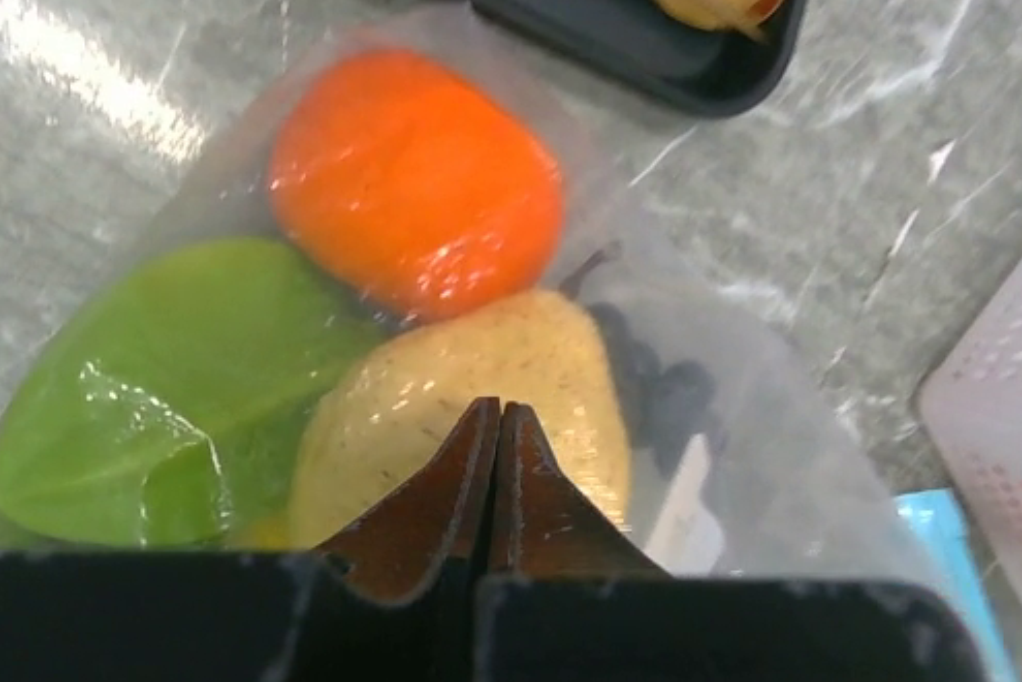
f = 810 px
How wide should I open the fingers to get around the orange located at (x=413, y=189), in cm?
6.9
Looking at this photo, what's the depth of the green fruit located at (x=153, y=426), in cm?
16.4
